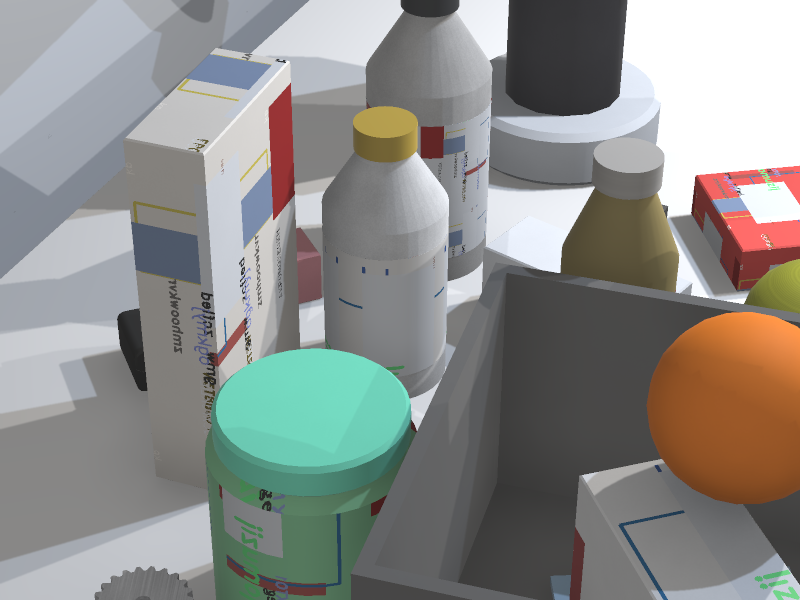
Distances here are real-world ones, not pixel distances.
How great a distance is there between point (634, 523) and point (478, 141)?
0.298m

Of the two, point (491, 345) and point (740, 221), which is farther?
point (740, 221)

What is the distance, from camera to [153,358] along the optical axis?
2.578ft

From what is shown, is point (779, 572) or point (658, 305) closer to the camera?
point (779, 572)

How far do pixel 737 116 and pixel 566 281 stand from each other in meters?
0.406

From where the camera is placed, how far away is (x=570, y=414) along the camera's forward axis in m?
0.786

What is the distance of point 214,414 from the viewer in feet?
2.284

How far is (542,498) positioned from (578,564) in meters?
0.087

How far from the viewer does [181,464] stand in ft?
2.678

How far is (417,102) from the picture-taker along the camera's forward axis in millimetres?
898

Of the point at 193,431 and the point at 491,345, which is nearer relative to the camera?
the point at 491,345

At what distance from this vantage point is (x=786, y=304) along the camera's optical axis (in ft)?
2.764

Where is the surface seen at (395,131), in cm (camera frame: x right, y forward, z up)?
(-0.2, 81.2, 7.7)

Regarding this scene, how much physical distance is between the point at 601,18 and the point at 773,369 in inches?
15.99

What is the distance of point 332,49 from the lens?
3.897 ft

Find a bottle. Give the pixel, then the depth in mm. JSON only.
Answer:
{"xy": [387, 252], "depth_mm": 825}

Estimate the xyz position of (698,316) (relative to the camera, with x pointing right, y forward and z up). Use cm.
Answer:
(12.4, 73.8, -0.7)

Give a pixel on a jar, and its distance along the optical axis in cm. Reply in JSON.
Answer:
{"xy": [301, 471], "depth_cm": 66.9}

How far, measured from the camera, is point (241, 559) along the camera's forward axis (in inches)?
27.67
